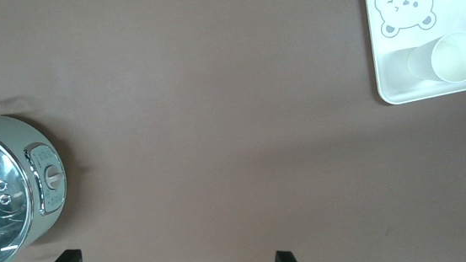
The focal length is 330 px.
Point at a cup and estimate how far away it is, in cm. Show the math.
Pixel: (438, 61)
Opposite edges: (436, 39), (436, 80)
Span in pixels = 80 - 39 = 41 px
Real span ~ 6.2 cm
Depth = focal length * real span / span in pixels = 330 * 6.2 / 41 = 49.9 cm
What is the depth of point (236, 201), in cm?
62.5
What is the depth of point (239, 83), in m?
0.592
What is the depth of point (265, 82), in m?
0.589
